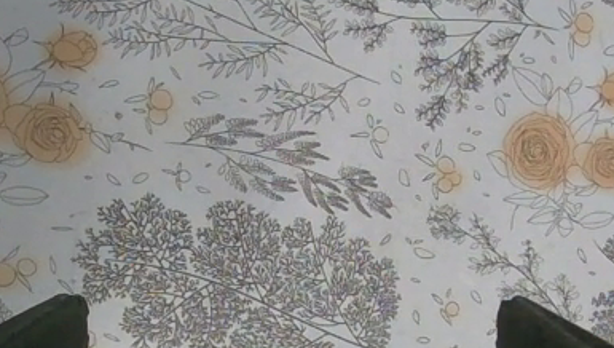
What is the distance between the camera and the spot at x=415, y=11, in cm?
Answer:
34.6 centimeters
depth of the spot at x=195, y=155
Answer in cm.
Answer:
32.2 centimeters
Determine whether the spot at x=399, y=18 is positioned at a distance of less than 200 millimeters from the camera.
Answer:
nope
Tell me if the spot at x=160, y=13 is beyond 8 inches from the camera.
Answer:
yep
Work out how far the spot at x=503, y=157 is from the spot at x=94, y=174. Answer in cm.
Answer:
20.0 centimeters
